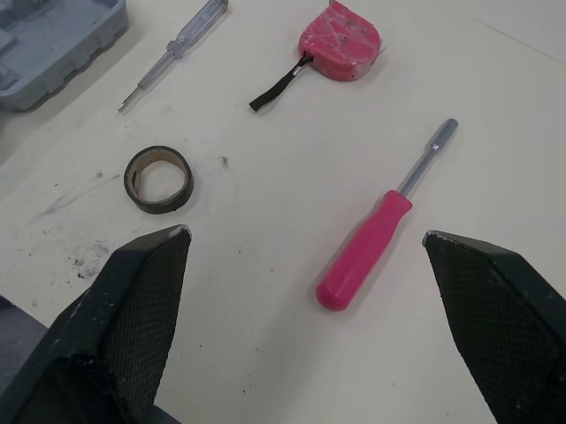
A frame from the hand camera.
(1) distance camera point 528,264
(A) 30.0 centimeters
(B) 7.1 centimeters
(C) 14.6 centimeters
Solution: B
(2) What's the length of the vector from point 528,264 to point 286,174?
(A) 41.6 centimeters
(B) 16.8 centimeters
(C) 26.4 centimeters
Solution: B
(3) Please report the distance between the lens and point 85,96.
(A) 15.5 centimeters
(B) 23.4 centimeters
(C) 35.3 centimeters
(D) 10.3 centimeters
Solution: B
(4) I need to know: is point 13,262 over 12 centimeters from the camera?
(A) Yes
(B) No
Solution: A
